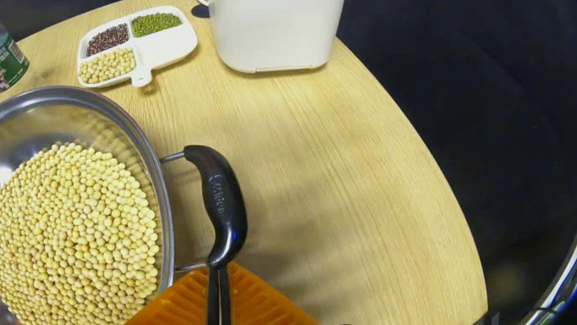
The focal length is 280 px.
Report the depth value at the spot at pixel (280, 240). Measure in centimetres. Just the number.
=> 19.2
In this picture, how far from the camera is the spot at pixel (79, 114)? Measure in centimetres. Just the number.
=> 16.9
How far off is the spot at pixel (253, 13) from whoever took this picture? Measure in centimetres. Just the number.
=> 19.6
Say whether the spot at pixel (431, 225) sits closer to the lens than the spot at pixel (97, 199) does. Write 1 for yes and 0 for no.
=> 0
